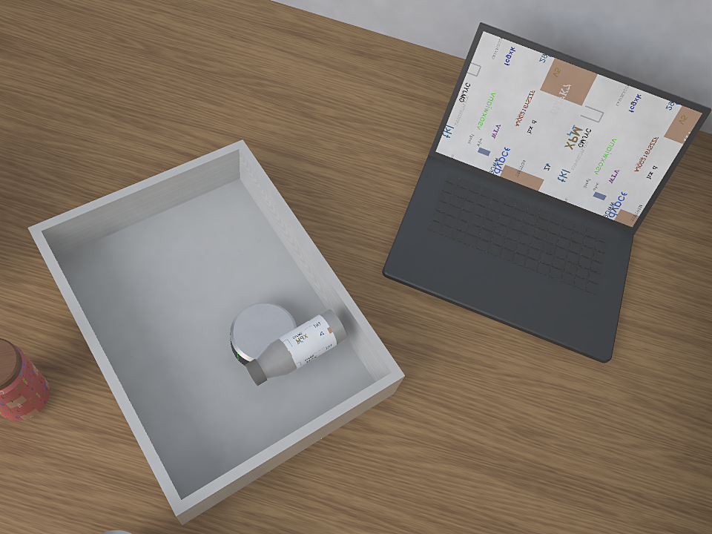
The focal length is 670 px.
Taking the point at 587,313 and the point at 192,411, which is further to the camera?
the point at 587,313

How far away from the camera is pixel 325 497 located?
803 mm

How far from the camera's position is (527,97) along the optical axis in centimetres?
97.4

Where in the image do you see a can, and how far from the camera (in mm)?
(258, 329), 849 mm

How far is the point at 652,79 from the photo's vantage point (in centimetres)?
111.3

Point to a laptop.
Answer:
(540, 190)

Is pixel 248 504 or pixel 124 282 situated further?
pixel 124 282

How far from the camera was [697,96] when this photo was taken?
1118 mm

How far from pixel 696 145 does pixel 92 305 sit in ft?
3.32

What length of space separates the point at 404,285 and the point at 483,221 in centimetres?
16.6

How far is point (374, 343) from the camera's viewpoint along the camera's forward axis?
2.700 ft

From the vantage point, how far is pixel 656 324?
3.217 ft

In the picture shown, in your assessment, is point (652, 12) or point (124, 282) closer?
point (124, 282)

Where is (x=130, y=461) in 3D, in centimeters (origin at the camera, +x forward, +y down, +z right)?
(79.0, 23.0, -26.6)

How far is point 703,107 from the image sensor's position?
0.93 metres

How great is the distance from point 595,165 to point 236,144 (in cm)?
52.8

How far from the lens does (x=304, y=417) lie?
0.84 metres

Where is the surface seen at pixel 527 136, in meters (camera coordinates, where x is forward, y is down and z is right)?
(1.001, -0.195, 0.257)

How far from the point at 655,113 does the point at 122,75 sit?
0.80m
